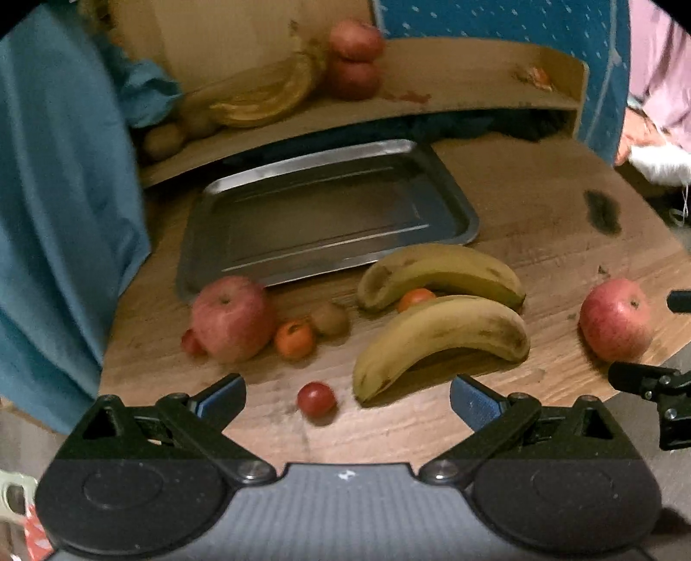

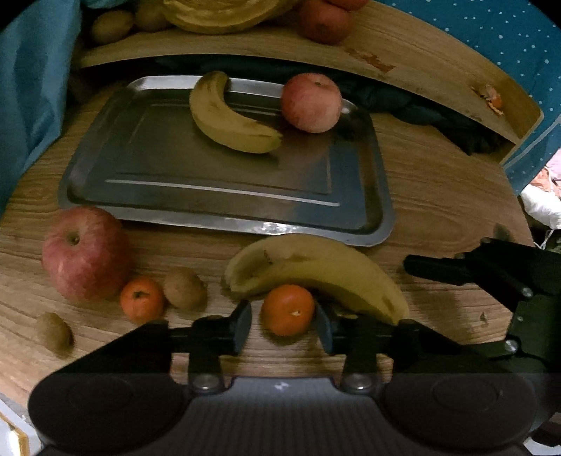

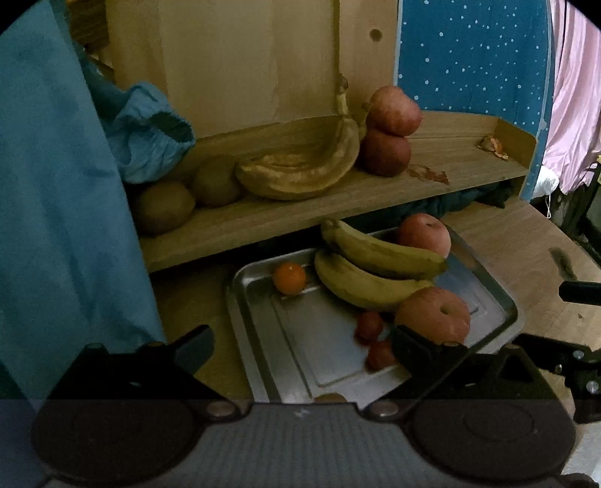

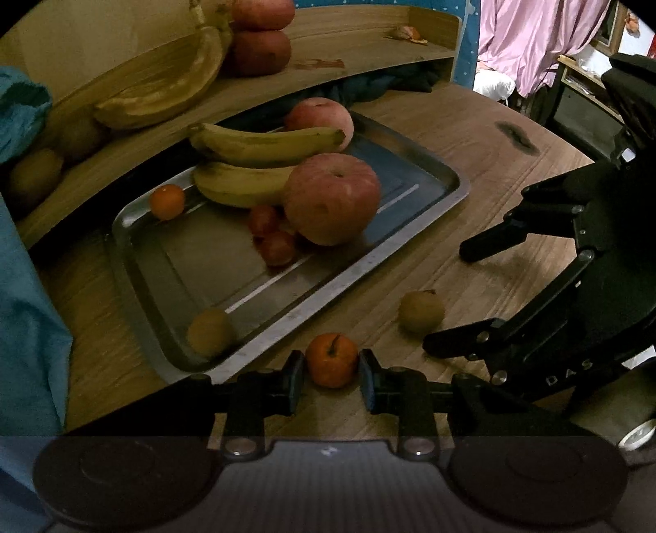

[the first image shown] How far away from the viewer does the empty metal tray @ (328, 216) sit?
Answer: Approx. 32.5 cm.
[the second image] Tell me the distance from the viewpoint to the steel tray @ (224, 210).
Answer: Approx. 19.6 cm.
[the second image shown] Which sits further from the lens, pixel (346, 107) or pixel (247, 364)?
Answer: Pixel (346, 107).
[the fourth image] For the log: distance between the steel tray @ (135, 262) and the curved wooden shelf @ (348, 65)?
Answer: Approx. 31.3 cm.
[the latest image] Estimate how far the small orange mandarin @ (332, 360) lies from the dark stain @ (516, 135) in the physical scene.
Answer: Approx. 40.7 cm.
